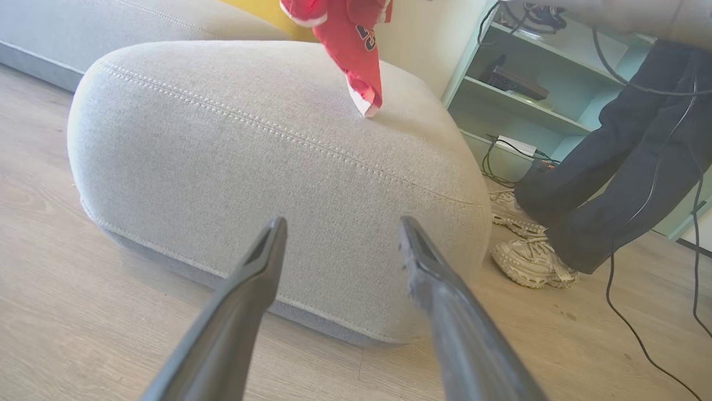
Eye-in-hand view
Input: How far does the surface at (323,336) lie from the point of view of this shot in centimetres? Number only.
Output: 49.5
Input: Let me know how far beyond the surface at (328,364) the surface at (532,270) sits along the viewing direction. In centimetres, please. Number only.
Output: 36.0
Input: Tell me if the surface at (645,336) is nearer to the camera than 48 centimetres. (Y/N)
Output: N
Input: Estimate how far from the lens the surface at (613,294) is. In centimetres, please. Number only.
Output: 97.8
